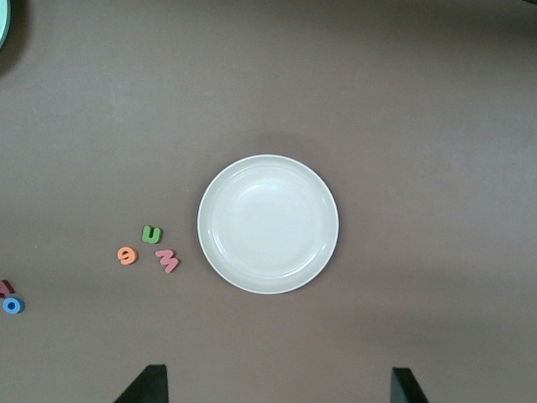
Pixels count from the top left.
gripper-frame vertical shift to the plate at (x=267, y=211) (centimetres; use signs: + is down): -5.1
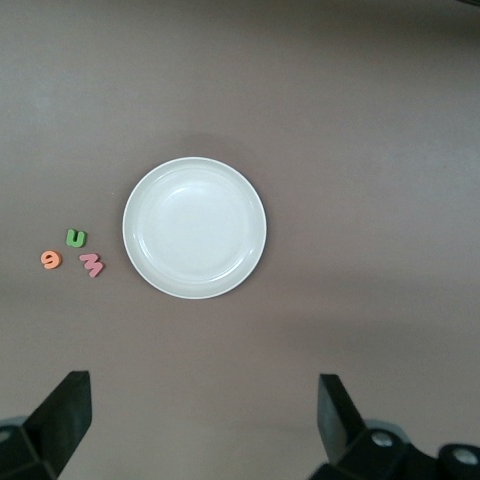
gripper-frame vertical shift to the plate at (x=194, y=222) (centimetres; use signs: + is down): -4.1
